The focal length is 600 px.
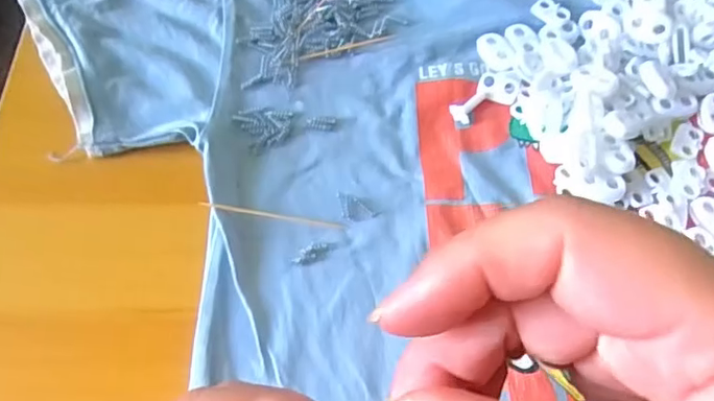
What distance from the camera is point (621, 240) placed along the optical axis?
101 mm

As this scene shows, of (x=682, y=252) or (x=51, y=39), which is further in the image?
(x=51, y=39)

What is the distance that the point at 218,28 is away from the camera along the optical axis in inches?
11.84

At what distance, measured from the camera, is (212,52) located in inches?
11.60

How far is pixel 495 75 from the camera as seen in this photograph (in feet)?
0.947

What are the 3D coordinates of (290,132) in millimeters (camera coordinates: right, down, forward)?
(-31, -32, 276)

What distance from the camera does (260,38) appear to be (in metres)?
0.299

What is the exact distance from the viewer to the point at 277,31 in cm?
30.1

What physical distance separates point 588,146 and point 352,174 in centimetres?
10.2

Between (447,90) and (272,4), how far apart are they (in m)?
0.103

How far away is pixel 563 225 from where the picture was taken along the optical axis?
10.5 cm

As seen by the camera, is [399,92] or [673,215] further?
[399,92]

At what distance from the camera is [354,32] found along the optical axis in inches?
11.84

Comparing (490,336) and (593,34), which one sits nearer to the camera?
(490,336)

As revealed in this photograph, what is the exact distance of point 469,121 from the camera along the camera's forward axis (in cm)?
28.0

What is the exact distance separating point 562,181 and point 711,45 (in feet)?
0.350

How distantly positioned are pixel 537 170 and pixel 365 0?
126mm

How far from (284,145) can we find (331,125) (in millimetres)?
24

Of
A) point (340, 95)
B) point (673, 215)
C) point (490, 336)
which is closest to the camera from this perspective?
point (490, 336)

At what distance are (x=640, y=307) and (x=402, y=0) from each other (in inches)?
9.73

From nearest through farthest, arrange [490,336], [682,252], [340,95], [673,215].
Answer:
1. [682,252]
2. [490,336]
3. [673,215]
4. [340,95]

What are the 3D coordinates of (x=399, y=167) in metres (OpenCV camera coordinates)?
(0.019, -0.015, 0.270)

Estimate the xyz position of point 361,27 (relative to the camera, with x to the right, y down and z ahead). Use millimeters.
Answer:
(2, -88, 302)
